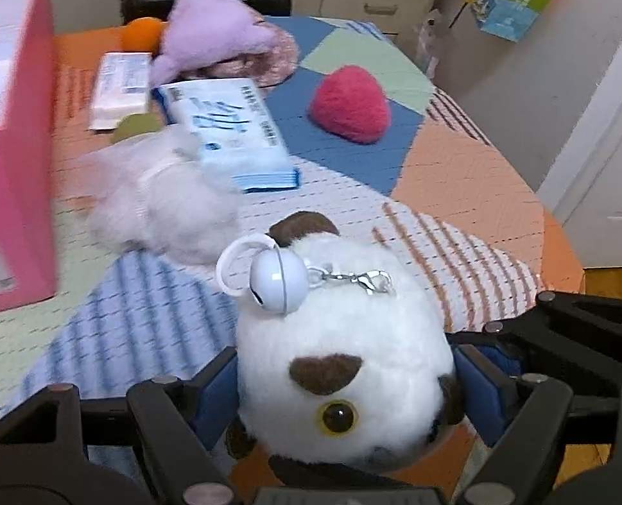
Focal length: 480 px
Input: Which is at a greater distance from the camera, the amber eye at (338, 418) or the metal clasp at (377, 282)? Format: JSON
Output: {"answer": "metal clasp"}
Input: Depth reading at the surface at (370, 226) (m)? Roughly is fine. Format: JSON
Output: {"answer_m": 0.30}
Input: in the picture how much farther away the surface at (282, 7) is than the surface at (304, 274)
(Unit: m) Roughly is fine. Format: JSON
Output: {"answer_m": 0.74}
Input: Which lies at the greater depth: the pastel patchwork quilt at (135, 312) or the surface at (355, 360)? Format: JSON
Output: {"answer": "pastel patchwork quilt at (135, 312)"}
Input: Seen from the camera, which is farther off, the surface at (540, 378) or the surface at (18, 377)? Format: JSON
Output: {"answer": "surface at (18, 377)"}
